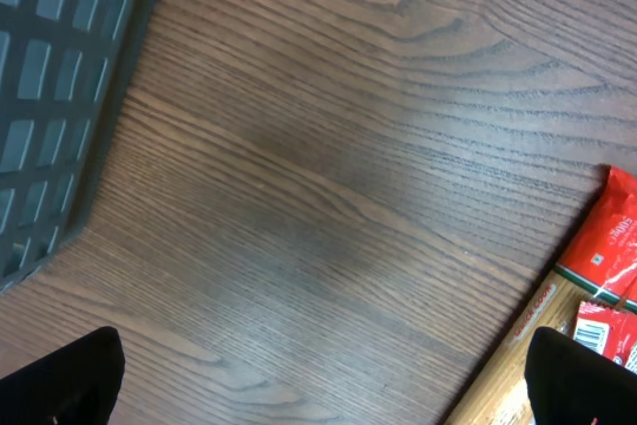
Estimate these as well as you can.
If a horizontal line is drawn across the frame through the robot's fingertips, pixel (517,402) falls below it.
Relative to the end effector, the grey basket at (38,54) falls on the left.
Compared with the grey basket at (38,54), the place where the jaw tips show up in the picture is lower.
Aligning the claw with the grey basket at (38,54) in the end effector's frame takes 12 centimeters to the left and 6 centimeters up.
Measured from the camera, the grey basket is 17 centimeters away.
